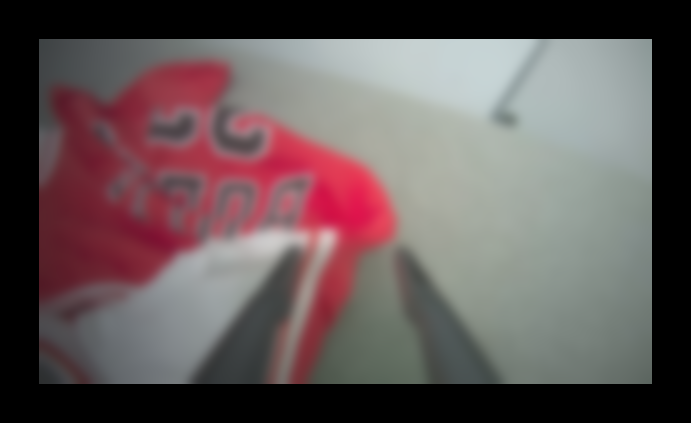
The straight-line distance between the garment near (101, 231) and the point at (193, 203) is 6.7 centimetres.
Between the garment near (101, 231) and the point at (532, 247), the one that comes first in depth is the garment near (101, 231).
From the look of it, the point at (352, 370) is 14.4 centimetres from the camera.
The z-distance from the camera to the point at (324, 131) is 24.2 centimetres.
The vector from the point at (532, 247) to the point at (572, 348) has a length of 7.9 centimetres.
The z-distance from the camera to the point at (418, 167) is 22.9 centimetres.
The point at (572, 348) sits 16.1 centimetres from the camera.
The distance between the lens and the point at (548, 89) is 47.3 centimetres.
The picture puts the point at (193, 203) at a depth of 15.7 centimetres.
